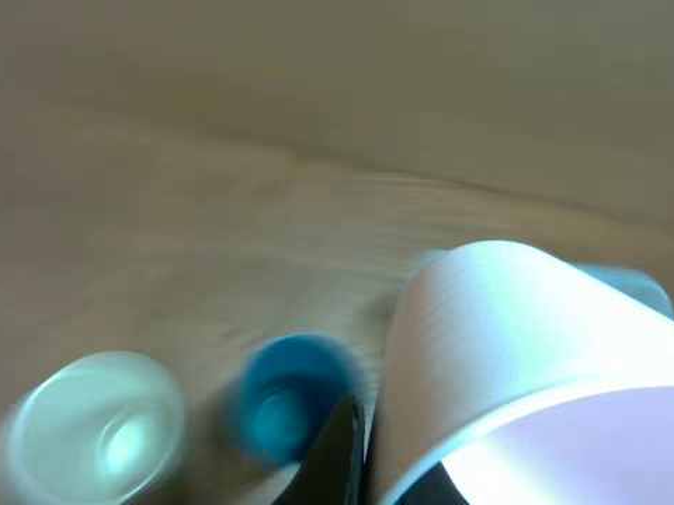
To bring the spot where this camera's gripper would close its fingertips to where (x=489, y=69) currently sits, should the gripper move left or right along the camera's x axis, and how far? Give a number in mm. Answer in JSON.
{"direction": "right", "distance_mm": 158}

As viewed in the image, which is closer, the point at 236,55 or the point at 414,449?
the point at 414,449

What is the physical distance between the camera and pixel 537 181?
64.3cm

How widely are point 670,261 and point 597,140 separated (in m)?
0.25

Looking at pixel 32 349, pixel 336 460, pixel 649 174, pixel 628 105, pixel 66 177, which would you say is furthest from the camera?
pixel 649 174

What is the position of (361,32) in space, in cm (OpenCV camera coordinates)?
(2.5, -21.9, 45.3)

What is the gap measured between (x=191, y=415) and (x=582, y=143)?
0.56m

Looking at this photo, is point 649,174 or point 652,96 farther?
point 649,174

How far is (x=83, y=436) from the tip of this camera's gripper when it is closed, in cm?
35.4

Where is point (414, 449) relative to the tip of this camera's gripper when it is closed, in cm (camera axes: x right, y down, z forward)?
(0.4, -0.4, -2.8)

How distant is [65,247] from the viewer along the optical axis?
517 mm

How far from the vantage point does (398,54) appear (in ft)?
1.54

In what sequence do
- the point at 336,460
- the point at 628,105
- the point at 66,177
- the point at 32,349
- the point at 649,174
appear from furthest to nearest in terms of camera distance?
1. the point at 649,174
2. the point at 66,177
3. the point at 628,105
4. the point at 32,349
5. the point at 336,460

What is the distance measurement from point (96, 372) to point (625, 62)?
568mm

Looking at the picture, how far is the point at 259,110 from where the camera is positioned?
55.5 cm

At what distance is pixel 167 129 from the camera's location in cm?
59.5

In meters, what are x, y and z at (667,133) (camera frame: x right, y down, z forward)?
(0.423, -0.152, 0.544)

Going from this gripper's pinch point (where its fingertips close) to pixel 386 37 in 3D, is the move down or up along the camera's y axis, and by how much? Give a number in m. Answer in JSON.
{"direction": "up", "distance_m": 0.251}

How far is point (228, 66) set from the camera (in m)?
0.50

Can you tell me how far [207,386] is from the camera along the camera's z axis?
0.47 meters

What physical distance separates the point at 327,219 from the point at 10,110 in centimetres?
40.2

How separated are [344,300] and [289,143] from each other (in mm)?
221

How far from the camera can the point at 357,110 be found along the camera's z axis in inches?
21.43

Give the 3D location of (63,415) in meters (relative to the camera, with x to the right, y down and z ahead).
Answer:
(-0.193, 0.116, 0.339)

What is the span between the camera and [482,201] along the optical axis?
646 millimetres

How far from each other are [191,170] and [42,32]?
195 mm
